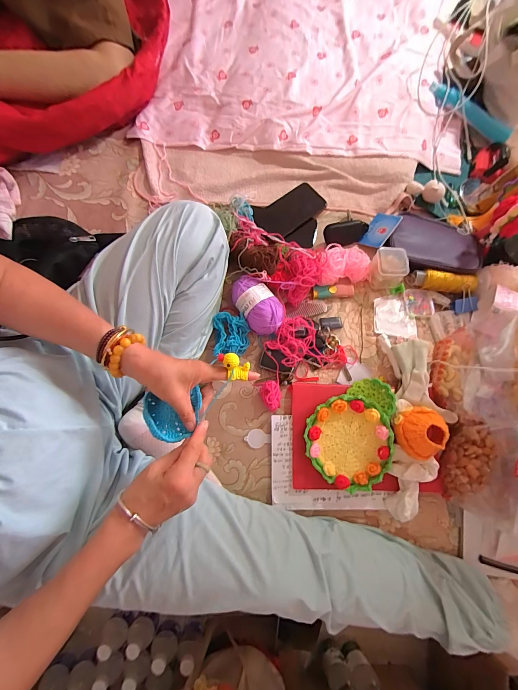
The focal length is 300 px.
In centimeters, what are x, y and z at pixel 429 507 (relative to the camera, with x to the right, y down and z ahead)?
(29.9, 28.5, 52.3)

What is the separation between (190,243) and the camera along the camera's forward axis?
0.456 metres

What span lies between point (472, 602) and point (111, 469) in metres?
0.562

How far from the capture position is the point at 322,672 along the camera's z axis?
84.6 cm

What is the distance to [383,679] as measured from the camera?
888 mm

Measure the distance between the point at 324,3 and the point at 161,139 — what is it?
602mm

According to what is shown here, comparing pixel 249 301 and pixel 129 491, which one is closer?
pixel 129 491

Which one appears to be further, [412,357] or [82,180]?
[82,180]

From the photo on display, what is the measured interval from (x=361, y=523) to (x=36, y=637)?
449 mm

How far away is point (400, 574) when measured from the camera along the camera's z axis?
445mm

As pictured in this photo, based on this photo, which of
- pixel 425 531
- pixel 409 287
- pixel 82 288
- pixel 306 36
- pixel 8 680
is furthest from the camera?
pixel 306 36

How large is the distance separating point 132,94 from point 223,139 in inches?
7.71

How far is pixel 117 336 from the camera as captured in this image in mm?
361

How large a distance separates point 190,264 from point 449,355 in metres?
0.473

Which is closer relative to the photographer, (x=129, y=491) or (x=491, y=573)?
(x=129, y=491)

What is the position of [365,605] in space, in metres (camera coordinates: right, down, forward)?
(0.148, 0.362, 0.415)

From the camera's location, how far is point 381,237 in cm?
61.2

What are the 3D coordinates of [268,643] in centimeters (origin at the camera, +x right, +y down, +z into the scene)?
(2.5, 80.2, 80.2)

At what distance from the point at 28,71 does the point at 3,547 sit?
31.26 inches

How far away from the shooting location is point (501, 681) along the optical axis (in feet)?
2.367

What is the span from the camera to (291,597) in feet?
1.270

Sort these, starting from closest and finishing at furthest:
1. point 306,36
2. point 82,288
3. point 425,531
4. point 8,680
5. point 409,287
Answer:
point 8,680 → point 82,288 → point 425,531 → point 409,287 → point 306,36

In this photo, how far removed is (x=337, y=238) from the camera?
2.009 ft
